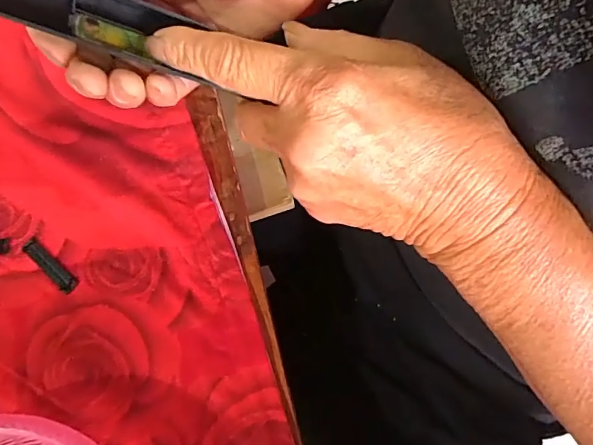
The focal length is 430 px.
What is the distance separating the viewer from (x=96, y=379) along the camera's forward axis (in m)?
0.263

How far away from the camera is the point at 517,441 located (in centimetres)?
29.5

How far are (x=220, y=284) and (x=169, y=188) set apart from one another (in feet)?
0.245

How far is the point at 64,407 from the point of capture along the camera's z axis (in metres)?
0.259

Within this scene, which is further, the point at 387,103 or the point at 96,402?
the point at 96,402

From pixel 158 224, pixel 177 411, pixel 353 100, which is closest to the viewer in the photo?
pixel 353 100

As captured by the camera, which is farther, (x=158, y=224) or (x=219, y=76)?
(x=158, y=224)

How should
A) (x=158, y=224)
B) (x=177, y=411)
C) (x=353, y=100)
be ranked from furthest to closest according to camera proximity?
1. (x=158, y=224)
2. (x=177, y=411)
3. (x=353, y=100)

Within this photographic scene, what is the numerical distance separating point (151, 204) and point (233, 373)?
0.399ft

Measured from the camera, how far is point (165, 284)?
0.909 feet

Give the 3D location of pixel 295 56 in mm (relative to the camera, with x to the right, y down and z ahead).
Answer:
(-1, -62, 162)

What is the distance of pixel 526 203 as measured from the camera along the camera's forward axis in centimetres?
16.1

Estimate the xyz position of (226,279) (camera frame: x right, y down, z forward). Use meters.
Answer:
(-0.044, 0.036, 0.273)

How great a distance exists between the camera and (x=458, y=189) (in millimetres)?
163

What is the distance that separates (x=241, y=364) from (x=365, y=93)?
178 millimetres

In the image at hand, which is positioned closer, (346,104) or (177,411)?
(346,104)

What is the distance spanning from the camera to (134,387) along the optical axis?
26.1cm

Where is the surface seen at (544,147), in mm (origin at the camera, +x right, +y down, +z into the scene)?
(96, -29, 168)

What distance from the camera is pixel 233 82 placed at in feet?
0.560

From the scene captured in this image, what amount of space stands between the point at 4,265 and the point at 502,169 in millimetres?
298

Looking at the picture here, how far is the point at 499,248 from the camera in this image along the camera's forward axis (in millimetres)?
165

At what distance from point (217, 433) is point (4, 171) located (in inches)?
8.89

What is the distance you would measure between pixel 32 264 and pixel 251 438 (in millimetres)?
180
